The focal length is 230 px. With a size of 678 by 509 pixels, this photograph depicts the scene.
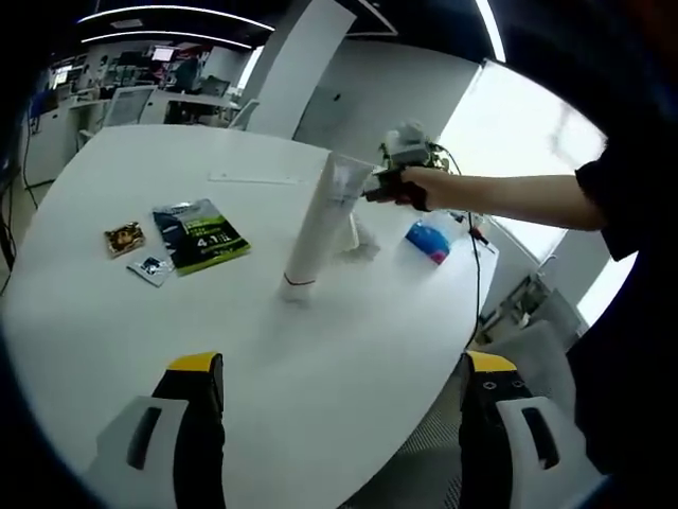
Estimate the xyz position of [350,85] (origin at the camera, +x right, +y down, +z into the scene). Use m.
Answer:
(0.105, -2.619, 2.756)

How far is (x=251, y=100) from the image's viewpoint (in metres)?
1.351

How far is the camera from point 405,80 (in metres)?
2.243

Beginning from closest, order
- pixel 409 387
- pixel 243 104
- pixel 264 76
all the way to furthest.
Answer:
1. pixel 409 387
2. pixel 264 76
3. pixel 243 104

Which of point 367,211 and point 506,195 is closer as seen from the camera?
point 506,195

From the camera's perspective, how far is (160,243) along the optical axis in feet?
0.762

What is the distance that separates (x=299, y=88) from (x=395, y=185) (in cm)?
295.7

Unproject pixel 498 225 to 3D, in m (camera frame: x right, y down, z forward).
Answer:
(1.640, -0.306, 1.943)

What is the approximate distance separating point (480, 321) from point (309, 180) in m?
2.415

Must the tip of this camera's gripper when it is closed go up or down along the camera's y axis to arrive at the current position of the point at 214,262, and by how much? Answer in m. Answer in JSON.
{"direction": "up", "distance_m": 0.040}

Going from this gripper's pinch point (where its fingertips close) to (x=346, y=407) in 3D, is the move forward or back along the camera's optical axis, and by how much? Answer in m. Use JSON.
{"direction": "forward", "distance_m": 0.068}

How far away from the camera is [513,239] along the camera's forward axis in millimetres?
1856

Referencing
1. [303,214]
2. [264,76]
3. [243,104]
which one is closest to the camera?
[303,214]

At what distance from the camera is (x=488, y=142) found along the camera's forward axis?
1.850 m

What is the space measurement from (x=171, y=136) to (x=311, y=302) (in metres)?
0.774

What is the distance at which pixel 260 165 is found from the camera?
60.0 centimetres

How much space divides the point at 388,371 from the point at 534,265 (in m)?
2.401

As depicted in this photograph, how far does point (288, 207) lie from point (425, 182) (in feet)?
0.964

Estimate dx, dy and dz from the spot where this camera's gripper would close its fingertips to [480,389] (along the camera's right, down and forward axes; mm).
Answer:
(56, 3, -61)

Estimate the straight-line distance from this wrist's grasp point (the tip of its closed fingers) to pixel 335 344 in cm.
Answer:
14.4

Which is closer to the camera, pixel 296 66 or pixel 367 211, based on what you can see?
pixel 367 211

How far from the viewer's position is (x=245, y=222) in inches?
14.22

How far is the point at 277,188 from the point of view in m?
0.526

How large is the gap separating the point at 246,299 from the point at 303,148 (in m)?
0.984

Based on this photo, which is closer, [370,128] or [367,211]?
[367,211]

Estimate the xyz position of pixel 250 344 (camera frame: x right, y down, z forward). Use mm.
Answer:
(-96, 93, 205)

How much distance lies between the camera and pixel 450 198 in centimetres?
30.0
